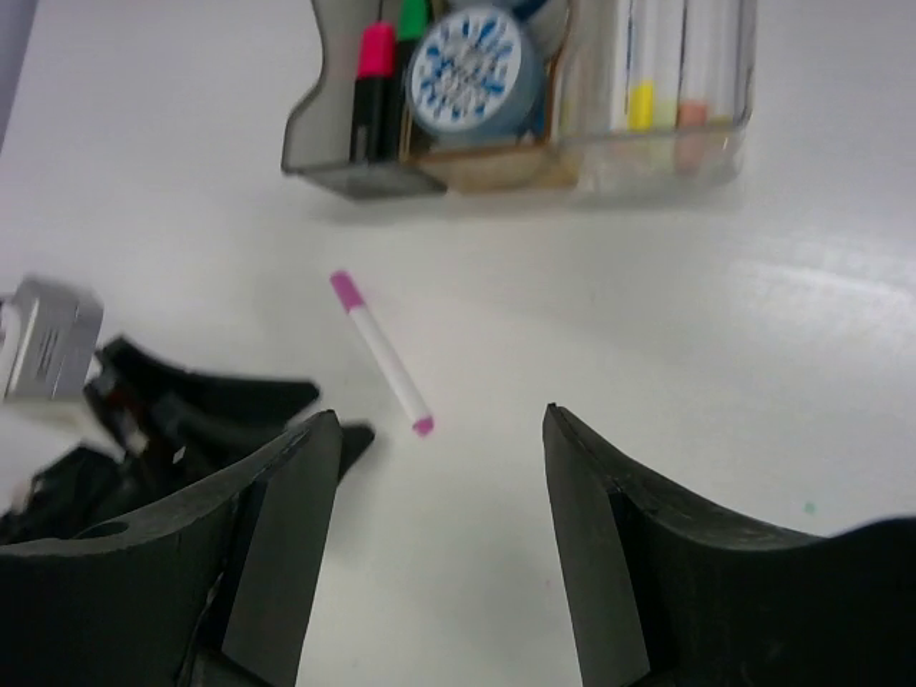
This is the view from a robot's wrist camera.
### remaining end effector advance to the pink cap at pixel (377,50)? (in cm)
29.4 cm or so.

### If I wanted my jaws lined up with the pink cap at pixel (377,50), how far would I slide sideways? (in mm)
Approximately 47 mm to the left.

